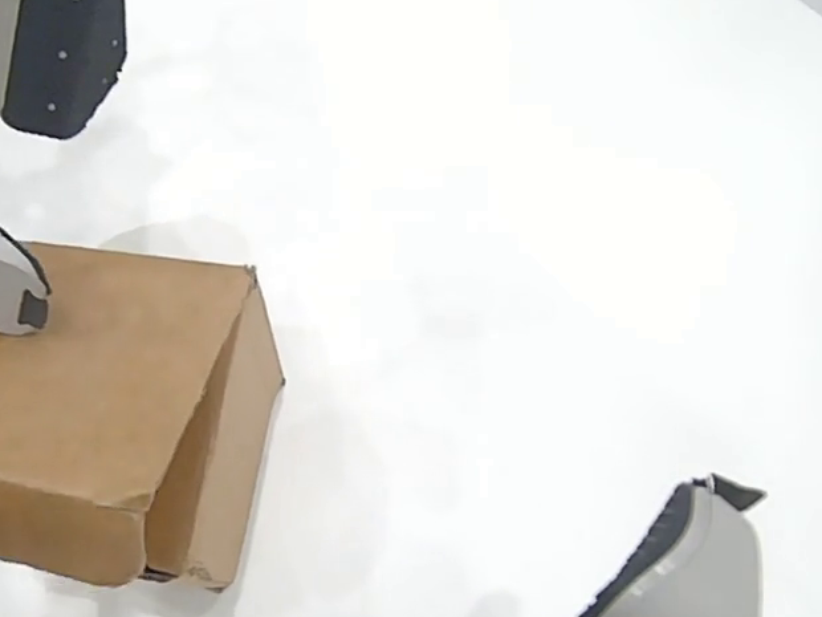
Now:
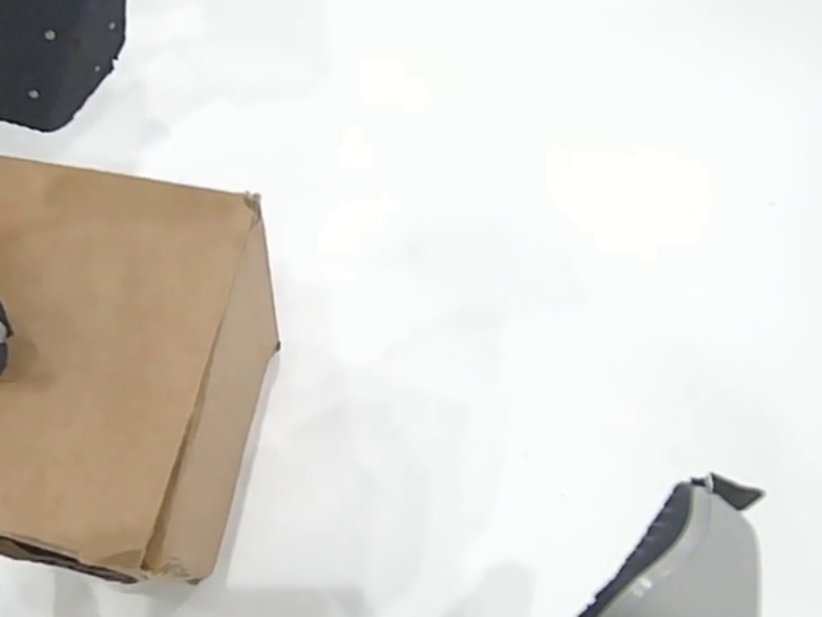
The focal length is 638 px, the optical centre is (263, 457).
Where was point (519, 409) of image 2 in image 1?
[516, 440]
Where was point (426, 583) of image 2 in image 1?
[428, 604]
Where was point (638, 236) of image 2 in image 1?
[629, 277]
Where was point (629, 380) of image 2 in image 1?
[622, 412]
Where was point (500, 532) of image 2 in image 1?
[499, 556]
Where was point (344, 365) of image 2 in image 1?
[351, 401]
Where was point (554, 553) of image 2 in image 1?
[551, 577]
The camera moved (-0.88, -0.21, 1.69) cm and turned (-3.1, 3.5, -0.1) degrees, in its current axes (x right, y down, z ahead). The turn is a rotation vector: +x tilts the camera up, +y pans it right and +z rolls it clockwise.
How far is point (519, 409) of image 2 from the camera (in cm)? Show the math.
In image 1: (516, 440)
Lens distortion: small
Corrected for the turn = (516, 440) rotated by (3.1, -3.5, 0.1) degrees = (473, 407)
Disparity in x = 473 - 519 = -46 px
Pixels from centre = 473 - 263 = 210 px
Depth = (focal length * move right - pixels from centre * move ahead) / disparity = (638 * (-0.88) - 210 * 1.69) / (-46) = (-561.44 - 354.9) / (-46) = -916.34 / (-46) = 19.9 cm
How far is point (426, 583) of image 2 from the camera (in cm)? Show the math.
In image 1: (428, 604)
Lens distortion: small
Corrected for the turn = (428, 604) rotated by (3.1, -3.5, 0.1) degrees = (385, 567)
Disparity in x = 385 - 426 = -41 px
Pixels from centre = 385 - 263 = 122 px
Depth = (focal length * move right - pixels from centre * move ahead) / disparity = (638 * (-0.88) - 122 * 1.69) / (-41) = (-561.44 - 206.18) / (-41) = -767.62 / (-41) = 18.7 cm
